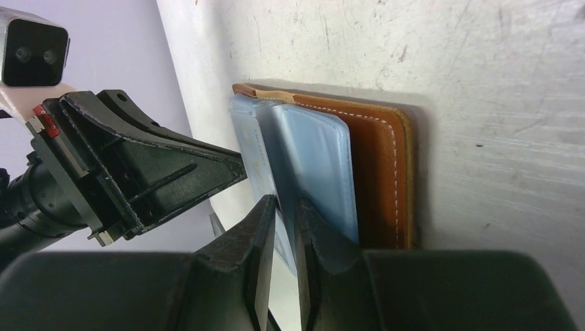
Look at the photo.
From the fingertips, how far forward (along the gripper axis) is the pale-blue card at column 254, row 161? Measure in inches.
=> Close to 1 in.
